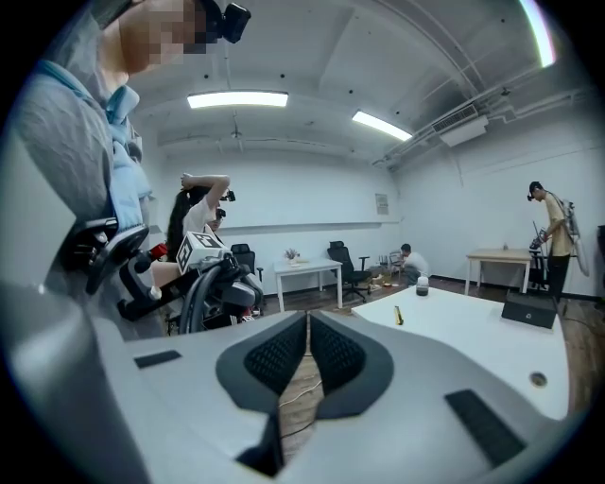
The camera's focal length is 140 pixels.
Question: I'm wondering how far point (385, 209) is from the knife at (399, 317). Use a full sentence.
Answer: A string stretched from the knife at (399, 317) to point (385, 209) would measure 3.5m.

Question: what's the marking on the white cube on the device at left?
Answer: It has black-and-white square fiducial-style markers on its faces.

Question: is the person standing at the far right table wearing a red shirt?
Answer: No, their shirt is a pale yellow or beige.

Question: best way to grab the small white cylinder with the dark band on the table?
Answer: grip it around its sides

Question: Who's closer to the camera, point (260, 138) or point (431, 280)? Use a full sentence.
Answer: In this photo, of point (260, 138) and point (431, 280), the one closer to the camera is point (260, 138).

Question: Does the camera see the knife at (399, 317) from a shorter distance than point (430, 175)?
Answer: yes

